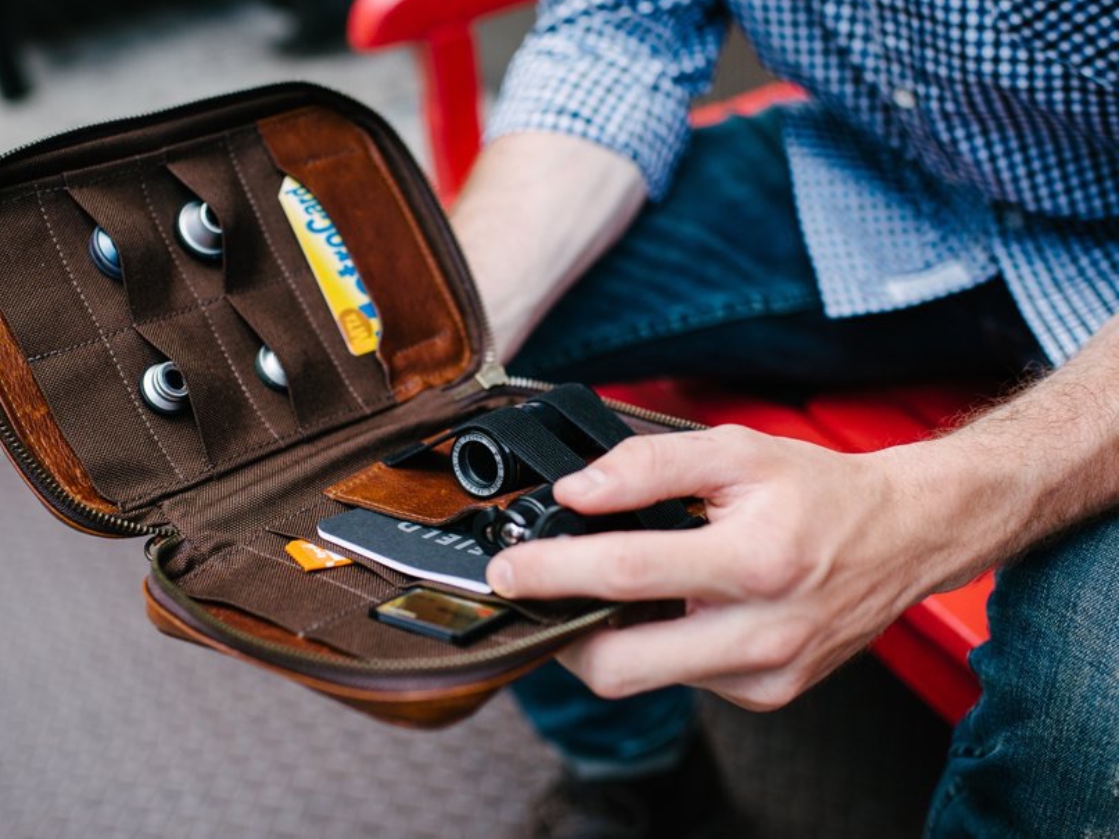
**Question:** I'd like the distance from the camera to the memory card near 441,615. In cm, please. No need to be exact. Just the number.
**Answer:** 59

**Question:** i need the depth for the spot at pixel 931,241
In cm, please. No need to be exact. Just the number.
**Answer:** 83

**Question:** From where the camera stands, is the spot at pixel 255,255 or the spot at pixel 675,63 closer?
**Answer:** spot at pixel 255,255

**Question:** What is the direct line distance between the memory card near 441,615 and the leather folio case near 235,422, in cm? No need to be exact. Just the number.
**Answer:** 15

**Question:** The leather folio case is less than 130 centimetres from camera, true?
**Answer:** yes

